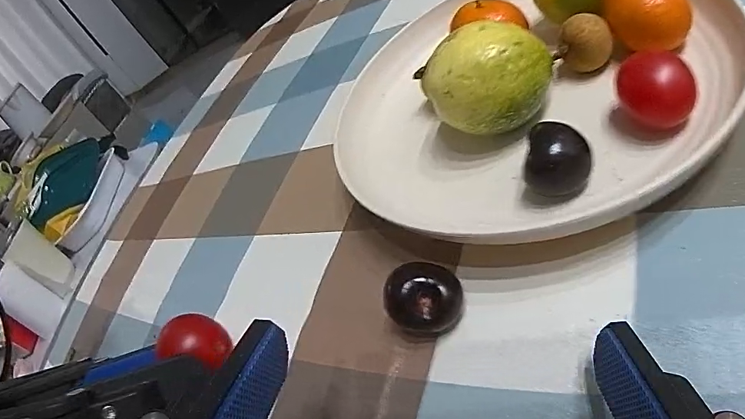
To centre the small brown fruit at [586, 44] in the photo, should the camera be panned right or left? right
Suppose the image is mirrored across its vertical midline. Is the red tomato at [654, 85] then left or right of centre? left
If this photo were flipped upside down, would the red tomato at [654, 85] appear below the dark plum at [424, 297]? yes
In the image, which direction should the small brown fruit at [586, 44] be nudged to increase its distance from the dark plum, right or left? right
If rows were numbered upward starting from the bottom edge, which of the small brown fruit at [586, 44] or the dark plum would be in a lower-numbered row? the dark plum
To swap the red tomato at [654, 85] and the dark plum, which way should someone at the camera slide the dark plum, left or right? right
